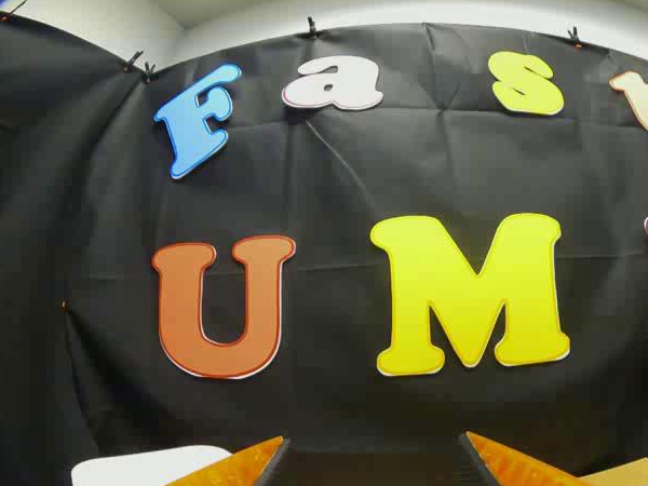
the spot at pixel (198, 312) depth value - 25 inches.
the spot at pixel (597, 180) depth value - 21 inches.
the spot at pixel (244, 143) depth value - 28 inches.
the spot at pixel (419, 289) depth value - 22 inches.
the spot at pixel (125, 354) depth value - 24 inches.
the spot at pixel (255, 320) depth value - 24 inches.
